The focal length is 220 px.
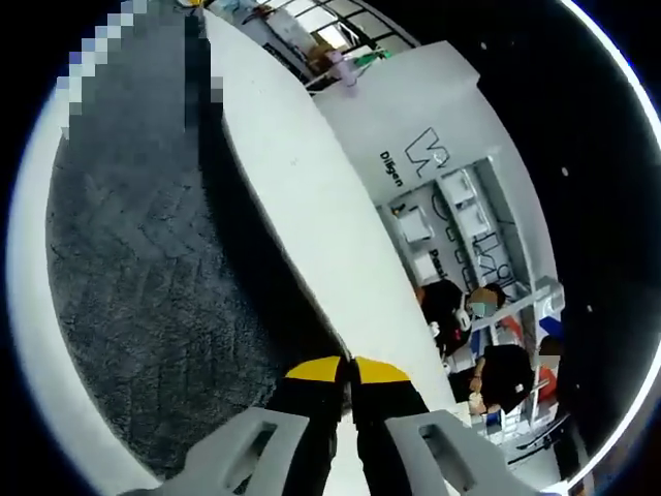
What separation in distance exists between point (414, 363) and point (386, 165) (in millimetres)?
2341

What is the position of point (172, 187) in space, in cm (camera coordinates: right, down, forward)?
(-11.2, -4.7, 10.6)

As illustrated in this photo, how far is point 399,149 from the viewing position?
226.3 centimetres

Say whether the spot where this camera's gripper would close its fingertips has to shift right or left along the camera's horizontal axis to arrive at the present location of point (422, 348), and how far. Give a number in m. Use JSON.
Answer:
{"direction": "right", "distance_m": 0.235}

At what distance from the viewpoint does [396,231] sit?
1.883 m

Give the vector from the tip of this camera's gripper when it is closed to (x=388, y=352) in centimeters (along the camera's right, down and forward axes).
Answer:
(6.6, 10.4, 21.0)

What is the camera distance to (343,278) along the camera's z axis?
1.003 ft

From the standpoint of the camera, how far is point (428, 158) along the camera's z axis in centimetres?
220.0

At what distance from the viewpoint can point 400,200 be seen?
2387mm

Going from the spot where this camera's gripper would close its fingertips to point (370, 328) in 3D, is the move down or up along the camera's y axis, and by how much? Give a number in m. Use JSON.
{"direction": "down", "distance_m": 0.049}

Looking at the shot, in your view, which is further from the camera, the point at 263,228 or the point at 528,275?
the point at 528,275

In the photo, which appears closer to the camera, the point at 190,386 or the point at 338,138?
the point at 190,386

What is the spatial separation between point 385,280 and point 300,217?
1.006 ft

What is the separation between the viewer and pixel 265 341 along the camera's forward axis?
0.443 ft

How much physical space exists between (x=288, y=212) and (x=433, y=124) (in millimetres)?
2603

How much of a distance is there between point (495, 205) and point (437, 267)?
1.016m

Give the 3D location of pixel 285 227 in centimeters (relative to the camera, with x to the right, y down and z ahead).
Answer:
(-6.1, -3.2, 22.7)

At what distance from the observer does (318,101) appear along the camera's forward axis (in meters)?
2.192

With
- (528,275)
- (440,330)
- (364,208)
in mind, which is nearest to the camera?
(364,208)

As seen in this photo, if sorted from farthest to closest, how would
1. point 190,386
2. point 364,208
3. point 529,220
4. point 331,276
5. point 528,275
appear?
point 529,220 → point 528,275 → point 364,208 → point 331,276 → point 190,386

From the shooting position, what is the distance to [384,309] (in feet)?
1.361

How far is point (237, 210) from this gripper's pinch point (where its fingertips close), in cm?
14.0

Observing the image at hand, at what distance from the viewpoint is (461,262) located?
2.336 m

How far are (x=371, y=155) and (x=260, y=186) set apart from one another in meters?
2.463

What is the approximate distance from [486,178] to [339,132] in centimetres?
175.9

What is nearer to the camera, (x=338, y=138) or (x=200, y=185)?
(x=200, y=185)

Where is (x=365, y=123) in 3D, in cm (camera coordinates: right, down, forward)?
(26.3, -159.5, 223.3)
